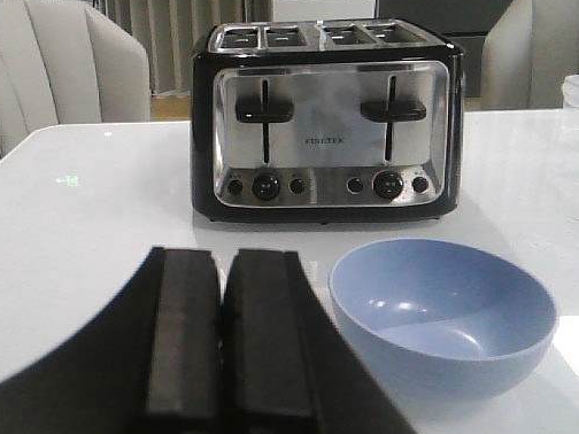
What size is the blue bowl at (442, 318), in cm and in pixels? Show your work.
Physical span ≈ 12.3 cm
Edges: (336, 313), (555, 324)
Span in the image = √((555 − 336)² + (324 − 313)²) = 219 px
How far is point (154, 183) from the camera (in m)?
0.695
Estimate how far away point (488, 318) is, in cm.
38.9
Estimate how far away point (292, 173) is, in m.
0.547
